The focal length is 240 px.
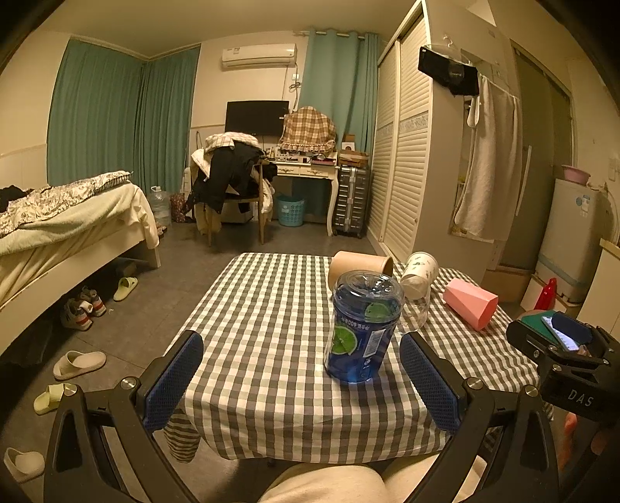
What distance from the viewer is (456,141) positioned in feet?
3.167

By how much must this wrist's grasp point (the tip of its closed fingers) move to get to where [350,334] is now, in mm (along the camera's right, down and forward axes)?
(45, 31, 84)

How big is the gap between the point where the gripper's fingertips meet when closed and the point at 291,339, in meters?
0.180

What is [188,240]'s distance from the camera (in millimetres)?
2032

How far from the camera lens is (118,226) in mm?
1022

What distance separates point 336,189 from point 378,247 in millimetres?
699

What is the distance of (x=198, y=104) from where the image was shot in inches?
92.88

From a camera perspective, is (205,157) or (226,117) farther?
(226,117)

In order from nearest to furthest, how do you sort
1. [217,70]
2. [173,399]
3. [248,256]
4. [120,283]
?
[173,399] < [248,256] < [120,283] < [217,70]

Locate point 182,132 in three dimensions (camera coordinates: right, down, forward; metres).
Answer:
(-1.597, -1.769, 2.526)

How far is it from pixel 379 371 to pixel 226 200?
1.767 metres

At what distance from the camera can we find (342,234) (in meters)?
2.479

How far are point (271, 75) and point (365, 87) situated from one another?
1.112 meters

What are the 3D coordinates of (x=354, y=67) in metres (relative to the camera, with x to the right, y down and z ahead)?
(0.605, -2.279, 2.000)

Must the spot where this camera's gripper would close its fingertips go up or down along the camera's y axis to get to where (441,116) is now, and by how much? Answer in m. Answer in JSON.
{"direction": "up", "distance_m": 0.822}

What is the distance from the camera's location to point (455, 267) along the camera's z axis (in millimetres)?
1258

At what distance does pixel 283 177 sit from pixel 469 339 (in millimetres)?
2621

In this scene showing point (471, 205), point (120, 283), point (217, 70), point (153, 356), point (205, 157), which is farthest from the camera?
point (217, 70)

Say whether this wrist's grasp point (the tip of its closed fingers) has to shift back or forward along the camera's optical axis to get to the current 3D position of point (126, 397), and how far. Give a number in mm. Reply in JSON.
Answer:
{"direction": "back", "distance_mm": 76}

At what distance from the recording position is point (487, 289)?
1.329m

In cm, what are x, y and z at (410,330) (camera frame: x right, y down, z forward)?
(16.2, 9.9, 32.3)

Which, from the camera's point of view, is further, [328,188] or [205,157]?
[328,188]

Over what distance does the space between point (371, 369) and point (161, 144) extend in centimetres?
361.5

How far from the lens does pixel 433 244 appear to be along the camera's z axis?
3.980ft

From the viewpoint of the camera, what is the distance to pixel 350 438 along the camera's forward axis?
0.188 meters

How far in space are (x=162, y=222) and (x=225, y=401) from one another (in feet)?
8.697

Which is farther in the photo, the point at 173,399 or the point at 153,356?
the point at 153,356
